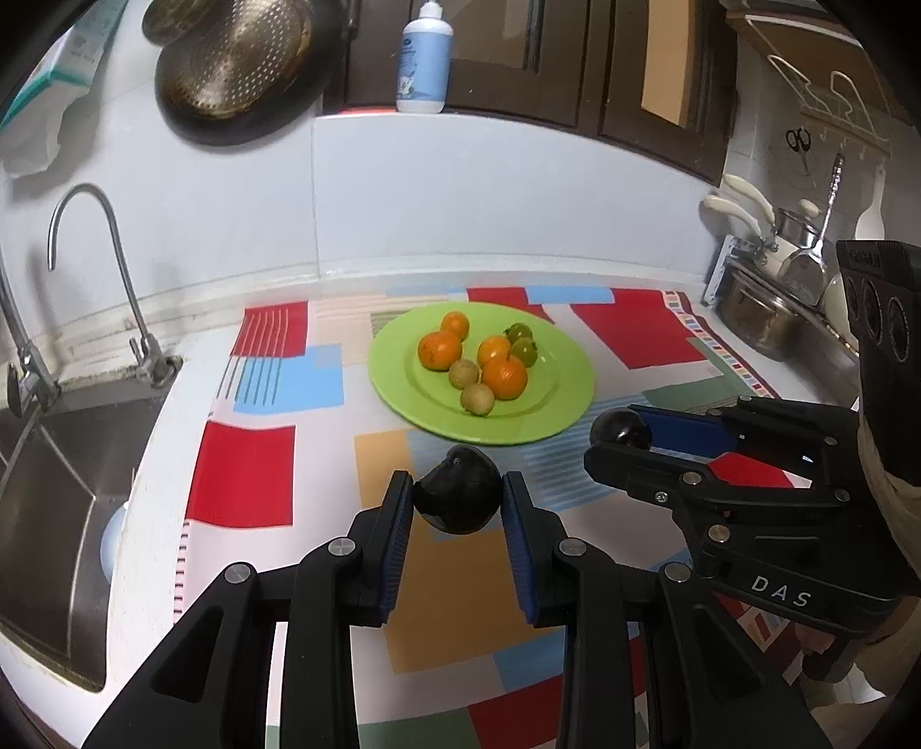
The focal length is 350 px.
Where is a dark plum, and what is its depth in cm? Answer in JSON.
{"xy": [458, 490], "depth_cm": 11.1}
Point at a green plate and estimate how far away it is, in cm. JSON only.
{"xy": [570, 369], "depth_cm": 34.4}
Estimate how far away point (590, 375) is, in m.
0.330
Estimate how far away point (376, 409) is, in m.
0.300
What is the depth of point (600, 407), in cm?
32.6
